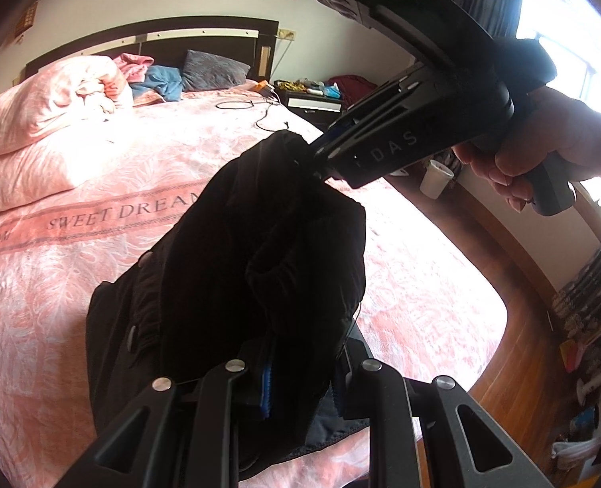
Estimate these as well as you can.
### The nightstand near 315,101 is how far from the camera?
1.633 m.

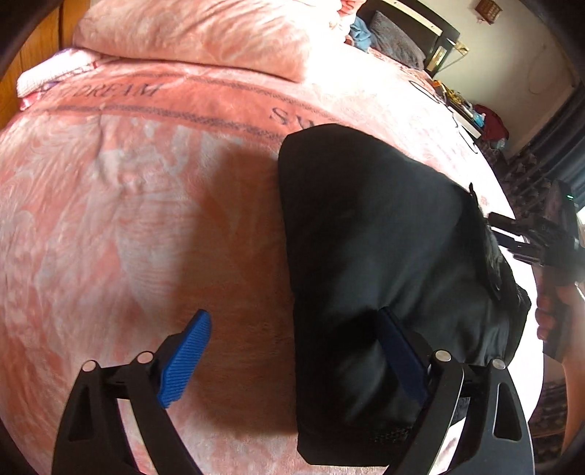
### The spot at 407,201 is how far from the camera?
0.135 m.

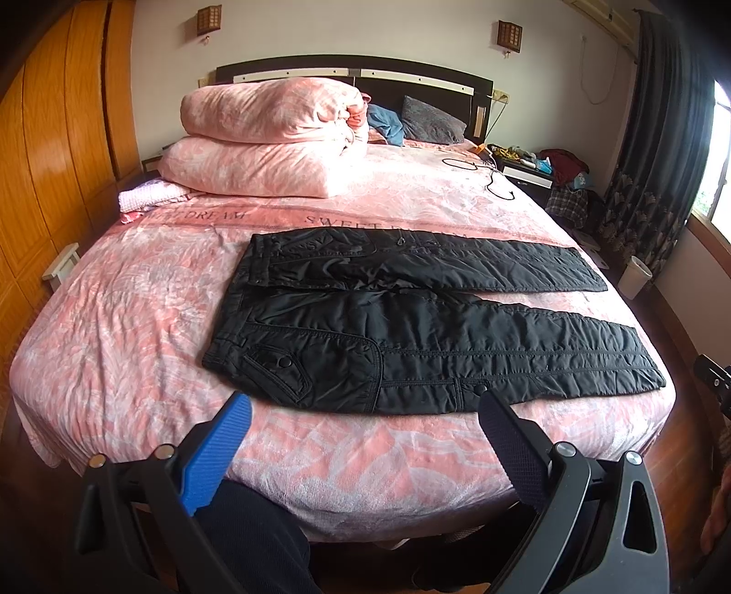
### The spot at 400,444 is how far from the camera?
0.311 m.

